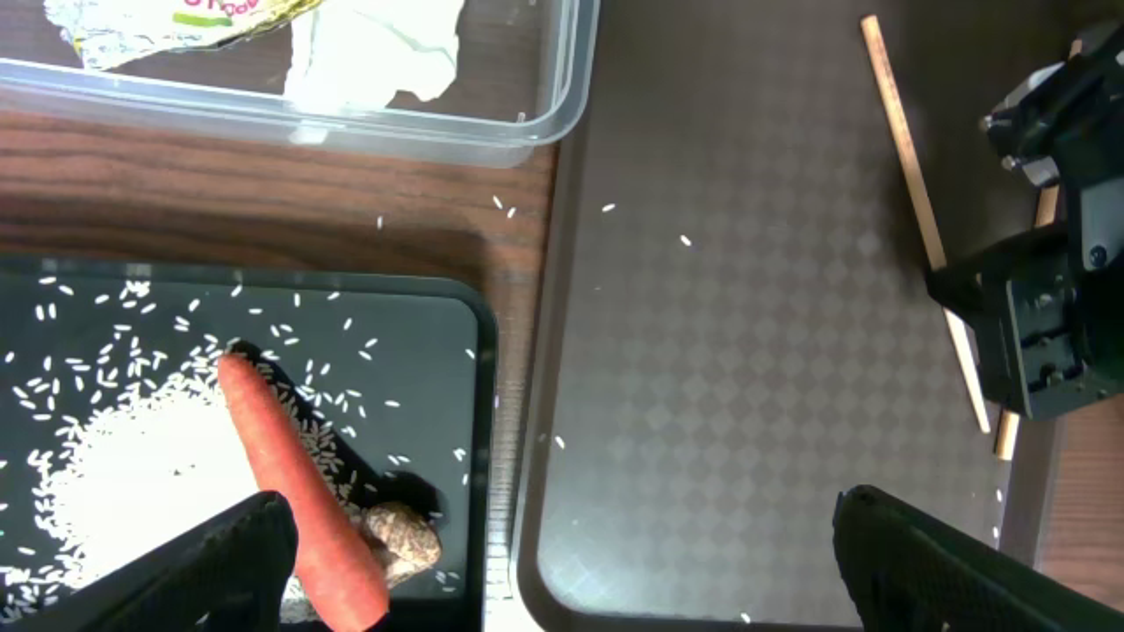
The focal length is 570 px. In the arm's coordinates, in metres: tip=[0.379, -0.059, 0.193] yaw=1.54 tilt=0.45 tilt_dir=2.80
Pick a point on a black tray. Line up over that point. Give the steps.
Black tray: pixel (427, 316)
Where the gripper would land: (507, 371)
Offset right in the picture ≈ -0.041 m
Offset up in the picture ≈ 0.028 m
Picture right, in the arm's axes = (cos(yaw), sin(yaw)) = (cos(1.54), sin(1.54)) = (0.031, 1.000)
Picture up, in the arm's axes = (-sin(yaw), cos(yaw)) = (-1.000, 0.031)
Move = offset right · picture right + offset up · picture up = -0.041 · (0.031, 1.000) + 0.028 · (-1.000, 0.031) = (-0.029, -0.040) m
New position = tip + move = (0.379, -0.059) + (-0.029, -0.040) = (0.350, -0.099) m
Length of the move = √((-0.029)² + (-0.040)²) = 0.049 m
Lined up already (within 0.02 m)? 0.049 ≥ 0.02, so no
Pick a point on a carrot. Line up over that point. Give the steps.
Carrot: pixel (341, 573)
Where the gripper would land: (507, 371)
Offset right in the picture ≈ -0.073 m
Offset up in the picture ≈ -0.080 m
Picture right, in the arm's axes = (cos(yaw), sin(yaw)) = (cos(1.54), sin(1.54)) = (0.031, 1.000)
Picture up, in the arm's axes = (-sin(yaw), cos(yaw)) = (-1.000, 0.031)
Move = offset right · picture right + offset up · picture up = -0.073 · (0.031, 1.000) + (-0.080) · (-1.000, 0.031) = (0.078, -0.075) m
New position = tip + move = (0.379, -0.059) + (0.078, -0.075) = (0.457, -0.134) m
Length of the move = √(0.078² + (-0.075)²) = 0.108 m
Lined up already (within 0.02 m)? 0.108 ≥ 0.02, so no
